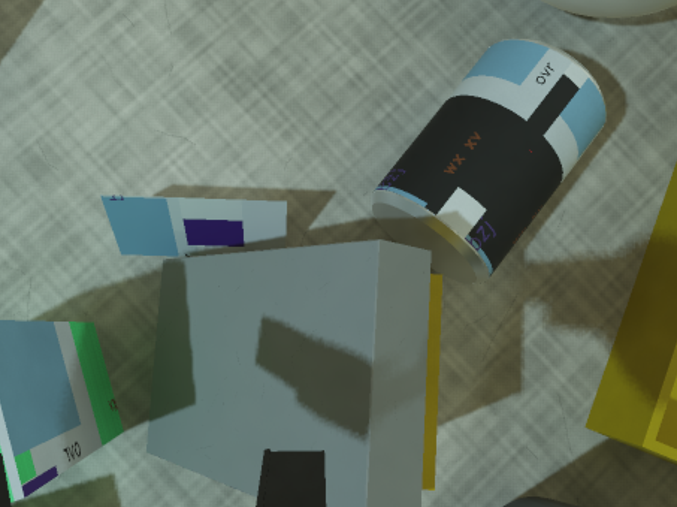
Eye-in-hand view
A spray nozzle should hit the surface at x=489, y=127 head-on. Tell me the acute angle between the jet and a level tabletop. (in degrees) 70 degrees
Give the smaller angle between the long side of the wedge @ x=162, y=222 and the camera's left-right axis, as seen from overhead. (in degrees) 1 degree
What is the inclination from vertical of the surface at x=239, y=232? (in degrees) 29 degrees
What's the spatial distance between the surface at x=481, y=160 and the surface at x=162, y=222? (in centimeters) 16.4 cm
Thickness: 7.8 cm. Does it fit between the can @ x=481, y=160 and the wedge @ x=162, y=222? nope
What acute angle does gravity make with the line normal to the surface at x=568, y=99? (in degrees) 14 degrees
